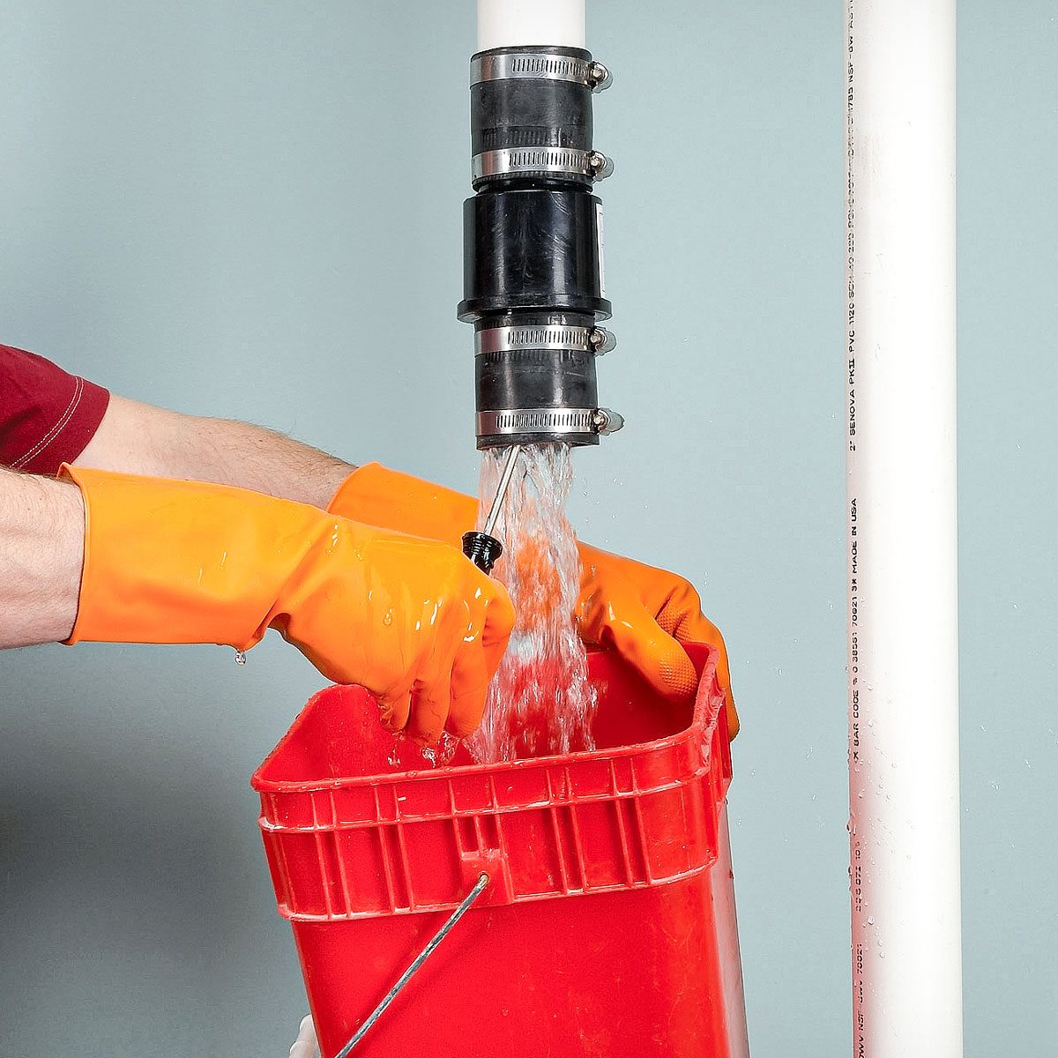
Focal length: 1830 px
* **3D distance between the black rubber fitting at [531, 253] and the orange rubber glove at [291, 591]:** 246 mm
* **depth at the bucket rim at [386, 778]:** 953 mm
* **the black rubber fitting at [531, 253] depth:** 1066 mm
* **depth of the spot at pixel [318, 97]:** 1476 mm
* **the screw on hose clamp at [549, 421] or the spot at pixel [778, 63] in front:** the screw on hose clamp at [549, 421]
